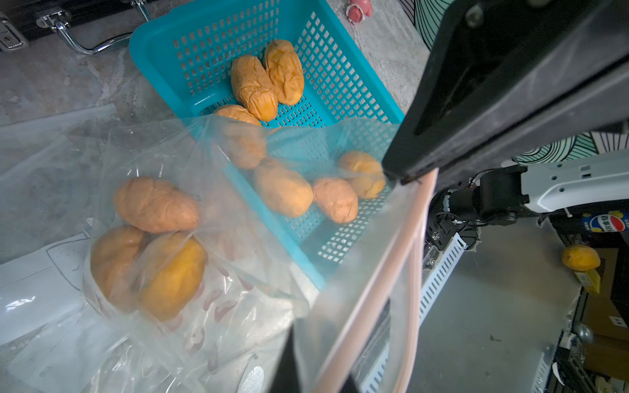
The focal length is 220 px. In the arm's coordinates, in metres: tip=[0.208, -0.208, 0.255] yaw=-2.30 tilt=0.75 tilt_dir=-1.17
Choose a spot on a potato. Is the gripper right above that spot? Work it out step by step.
Potato: pixel (151, 203)
Where the gripper would land: (310, 325)
Error right in the image ≈ -0.115 m
Error up in the image ≈ 0.077 m
Image right, in the arm's axes = (cos(yaw), sin(yaw)) = (cos(-2.30), sin(-2.30)) = (-0.666, -0.746)
Image up, in the arm's axes = (-sin(yaw), cos(yaw)) = (0.746, -0.666)
Move = error right × image right + error up × image up = -0.115 × (-0.666, -0.746) + 0.077 × (0.746, -0.666) = (0.134, 0.035) m
Target = tip + move = (0.208, -0.208) + (0.134, 0.035) = (0.342, -0.173) m
Length of the move = √(0.134² + 0.035²) = 0.138 m
Lined up (within 0.02 m)? 0.138 ≥ 0.02, so no
